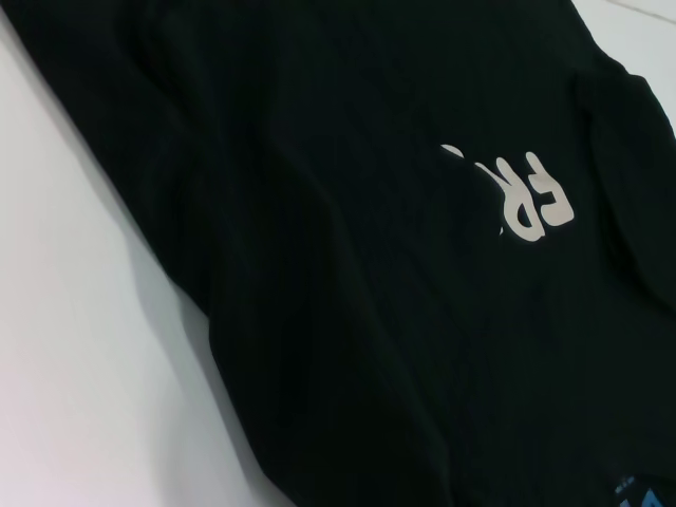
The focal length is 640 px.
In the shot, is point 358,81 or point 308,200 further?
point 358,81

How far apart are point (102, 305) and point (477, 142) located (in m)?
0.229

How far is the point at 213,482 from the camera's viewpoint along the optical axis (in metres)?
0.190

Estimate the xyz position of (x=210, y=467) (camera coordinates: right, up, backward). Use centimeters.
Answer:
(-3.5, -6.2, -19.1)

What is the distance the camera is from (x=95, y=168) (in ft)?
0.697

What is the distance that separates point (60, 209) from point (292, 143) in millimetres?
91

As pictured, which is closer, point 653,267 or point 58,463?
point 58,463

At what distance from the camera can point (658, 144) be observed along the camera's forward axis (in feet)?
1.551

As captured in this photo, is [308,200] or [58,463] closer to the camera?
[58,463]

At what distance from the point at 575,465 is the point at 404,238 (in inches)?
4.85

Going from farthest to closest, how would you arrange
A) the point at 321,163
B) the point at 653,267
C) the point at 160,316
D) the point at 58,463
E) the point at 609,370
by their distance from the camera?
1. the point at 653,267
2. the point at 609,370
3. the point at 321,163
4. the point at 160,316
5. the point at 58,463

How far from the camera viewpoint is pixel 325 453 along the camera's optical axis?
0.197m

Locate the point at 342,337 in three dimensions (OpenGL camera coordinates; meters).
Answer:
(0.004, -0.025, -0.201)

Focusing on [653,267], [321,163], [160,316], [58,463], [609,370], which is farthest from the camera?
[653,267]

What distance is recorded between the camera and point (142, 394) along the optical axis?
0.189 meters

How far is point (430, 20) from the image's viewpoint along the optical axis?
0.379 m

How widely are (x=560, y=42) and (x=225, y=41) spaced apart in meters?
0.312

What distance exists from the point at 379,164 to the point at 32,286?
0.521 ft

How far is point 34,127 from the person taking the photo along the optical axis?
0.206 m

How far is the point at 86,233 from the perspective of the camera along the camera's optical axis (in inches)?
7.88

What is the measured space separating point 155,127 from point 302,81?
8.3cm

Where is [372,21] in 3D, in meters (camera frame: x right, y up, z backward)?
(0.022, 0.124, -0.341)

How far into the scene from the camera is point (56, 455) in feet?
0.553
